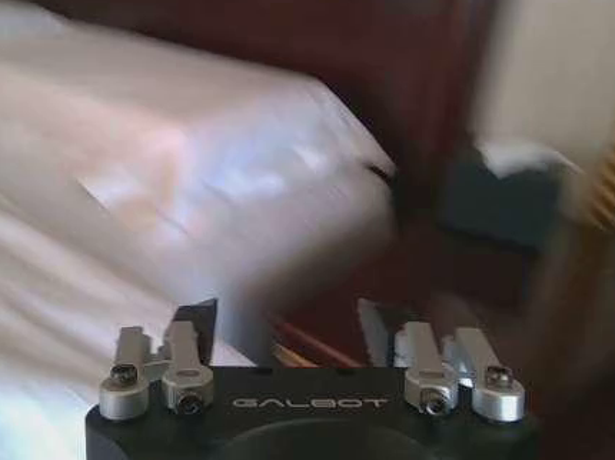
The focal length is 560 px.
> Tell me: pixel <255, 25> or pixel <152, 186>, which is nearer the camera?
pixel <152, 186>
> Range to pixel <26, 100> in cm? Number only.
69.4
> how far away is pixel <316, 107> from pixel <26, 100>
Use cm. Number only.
39.0
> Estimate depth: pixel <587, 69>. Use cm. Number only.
78.2
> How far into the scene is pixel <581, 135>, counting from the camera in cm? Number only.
81.4
